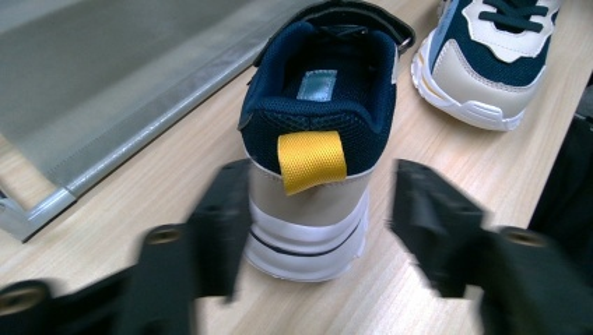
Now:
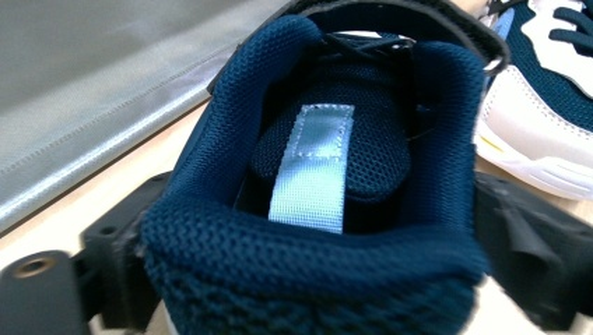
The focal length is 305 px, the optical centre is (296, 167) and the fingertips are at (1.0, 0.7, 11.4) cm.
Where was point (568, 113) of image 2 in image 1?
[482, 70]
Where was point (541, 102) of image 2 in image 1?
[467, 64]
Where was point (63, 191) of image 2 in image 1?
[155, 136]
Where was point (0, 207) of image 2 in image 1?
[123, 144]
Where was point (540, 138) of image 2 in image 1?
[465, 89]
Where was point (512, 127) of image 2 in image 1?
[450, 82]
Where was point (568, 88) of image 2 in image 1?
[486, 53]
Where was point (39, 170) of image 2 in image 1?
[140, 123]
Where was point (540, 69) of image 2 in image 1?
[470, 40]
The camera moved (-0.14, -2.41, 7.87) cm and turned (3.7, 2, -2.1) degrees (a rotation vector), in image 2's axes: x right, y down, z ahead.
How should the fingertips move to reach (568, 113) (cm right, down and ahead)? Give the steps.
Match in image 1: (482, 70)
Lens distortion: small
Without the rotation = (482, 70) rotated by (-3.7, -2, 2.1) degrees = (468, 99)
Disparity in x = 468 - 568 = -100 px
Pixels from centre = 468 - 296 = 172 px
Depth = (focal length * move right - pixels from centre * move ahead) / disparity = (305 * (-0.14) - 172 * 7.87) / (-100) = (-42.7 - 1353.64) / (-100) = -1396.34 / (-100) = 14.0 cm
Right of the camera = (x - centre x) * depth / focal length = (568 - 296) * 14.0 / 305 = 12.5 cm
Down from the camera = (y - centre y) * depth / focal length = (113 - 167) * 14.0 / 305 = -2.5 cm
Offset = (right, down, depth) - fingertips = (12.5, -2.5, 14.0) - (1.0, 0.7, 11.4) = (11.5, -3.2, 2.6) cm
Would closing now pinch that exact spot? no
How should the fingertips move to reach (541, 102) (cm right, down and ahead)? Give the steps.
Match in image 1: (467, 64)
Lens distortion: small
Without the rotation = (467, 64) rotated by (-3.7, -2, 2.1) degrees = (453, 93)
Disparity in x = 453 - 541 = -88 px
Pixels from centre = 453 - 296 = 157 px
Depth = (focal length * move right - pixels from centre * move ahead) / disparity = (305 * (-0.14) - 157 * 7.87) / (-88) = (-42.7 - 1235.59) / (-88) = -1278.29 / (-88) = 14.5 cm
Right of the camera ~ 11.8 cm
Down from the camera ~ -3.1 cm
Offset = (right, down, depth) - fingertips = (11.8, -3.1, 14.5) - (1.0, 0.7, 11.4) = (10.8, -3.8, 3.1) cm
Would closing now pinch that exact spot? no
